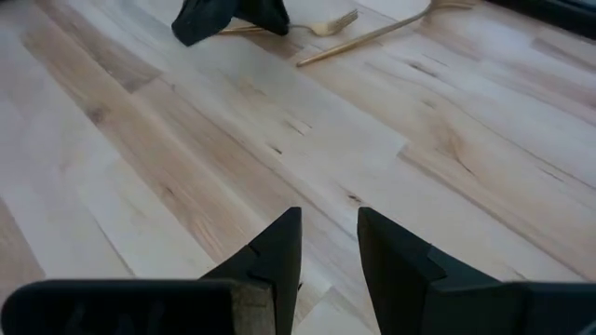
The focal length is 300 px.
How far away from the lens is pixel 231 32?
1.126 feet

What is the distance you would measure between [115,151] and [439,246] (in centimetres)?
27.5

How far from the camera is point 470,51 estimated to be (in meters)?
0.31

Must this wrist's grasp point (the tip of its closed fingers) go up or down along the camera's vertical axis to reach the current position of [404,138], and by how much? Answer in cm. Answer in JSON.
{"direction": "up", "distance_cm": 4.4}

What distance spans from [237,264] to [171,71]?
305 mm

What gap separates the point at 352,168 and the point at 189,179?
0.435 ft

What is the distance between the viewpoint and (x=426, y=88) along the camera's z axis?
0.932 ft

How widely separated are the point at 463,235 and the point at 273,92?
0.20m

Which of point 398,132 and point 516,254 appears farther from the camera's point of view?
point 398,132

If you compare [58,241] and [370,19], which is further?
[370,19]

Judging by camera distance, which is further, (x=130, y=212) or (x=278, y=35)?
(x=278, y=35)

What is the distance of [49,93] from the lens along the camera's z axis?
12.07 inches

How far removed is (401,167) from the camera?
24.2cm

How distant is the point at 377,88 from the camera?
0.943 ft

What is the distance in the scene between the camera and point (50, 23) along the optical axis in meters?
0.37

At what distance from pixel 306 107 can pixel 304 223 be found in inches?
4.45

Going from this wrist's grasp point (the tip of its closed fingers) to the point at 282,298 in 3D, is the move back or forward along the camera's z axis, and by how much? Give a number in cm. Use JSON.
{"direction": "back", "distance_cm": 4.4}

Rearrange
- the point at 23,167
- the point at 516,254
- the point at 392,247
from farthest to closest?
the point at 23,167 > the point at 516,254 > the point at 392,247

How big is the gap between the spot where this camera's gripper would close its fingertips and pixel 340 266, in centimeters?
10.8

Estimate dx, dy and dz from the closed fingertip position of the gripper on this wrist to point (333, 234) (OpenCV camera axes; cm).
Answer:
(1.1, 2.9, 10.7)

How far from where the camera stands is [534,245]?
0.671 feet

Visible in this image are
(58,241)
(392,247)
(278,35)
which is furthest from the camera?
(278,35)

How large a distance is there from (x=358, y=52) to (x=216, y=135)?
170 millimetres

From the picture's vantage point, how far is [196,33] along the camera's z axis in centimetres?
25.0

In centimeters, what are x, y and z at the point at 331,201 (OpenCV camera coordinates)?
(2.1, 2.5, 22.9)

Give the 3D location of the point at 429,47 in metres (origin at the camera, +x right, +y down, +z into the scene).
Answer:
(0.132, -0.125, 0.314)

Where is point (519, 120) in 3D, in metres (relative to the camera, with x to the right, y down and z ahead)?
(0.187, -0.041, 0.260)
